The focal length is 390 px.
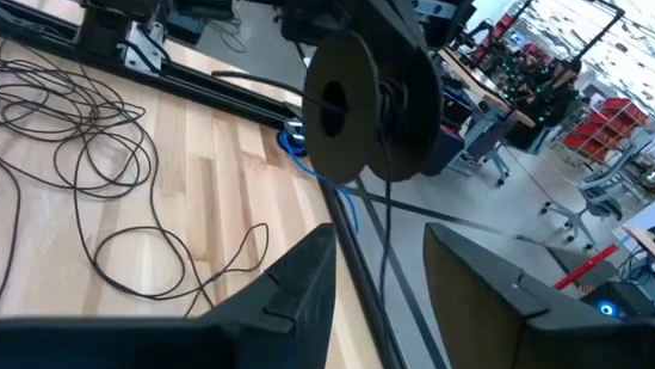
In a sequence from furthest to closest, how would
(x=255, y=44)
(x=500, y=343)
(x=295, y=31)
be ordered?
1. (x=255, y=44)
2. (x=295, y=31)
3. (x=500, y=343)

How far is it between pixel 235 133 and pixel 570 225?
14.164 ft

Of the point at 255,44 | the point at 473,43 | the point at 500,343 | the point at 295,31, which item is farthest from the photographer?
the point at 473,43

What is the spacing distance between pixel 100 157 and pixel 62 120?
68 mm

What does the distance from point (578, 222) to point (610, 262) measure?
1268 millimetres

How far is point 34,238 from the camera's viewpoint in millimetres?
357

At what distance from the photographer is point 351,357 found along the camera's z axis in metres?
0.45

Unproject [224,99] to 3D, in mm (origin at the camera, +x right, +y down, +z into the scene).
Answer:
(-176, -147, 669)

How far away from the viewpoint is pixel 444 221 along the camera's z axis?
264.7 cm

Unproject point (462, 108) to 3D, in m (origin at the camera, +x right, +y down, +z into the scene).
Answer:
(1.111, -0.629, 3.101)

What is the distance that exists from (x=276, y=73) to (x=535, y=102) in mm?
2191

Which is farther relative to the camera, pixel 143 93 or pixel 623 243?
pixel 623 243

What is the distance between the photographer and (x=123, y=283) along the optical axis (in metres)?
0.37

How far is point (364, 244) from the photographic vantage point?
58.8 centimetres

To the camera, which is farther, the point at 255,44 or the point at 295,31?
the point at 255,44

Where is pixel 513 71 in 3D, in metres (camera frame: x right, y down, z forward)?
(1.639, -0.997, 3.278)

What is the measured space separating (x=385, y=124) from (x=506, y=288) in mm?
104

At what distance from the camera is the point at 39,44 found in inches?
20.98

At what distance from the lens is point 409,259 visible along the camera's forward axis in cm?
211.8

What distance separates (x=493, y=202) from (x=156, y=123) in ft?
11.03

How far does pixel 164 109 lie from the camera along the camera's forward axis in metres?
0.59

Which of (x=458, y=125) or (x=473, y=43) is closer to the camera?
(x=458, y=125)

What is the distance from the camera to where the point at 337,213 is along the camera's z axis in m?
0.62
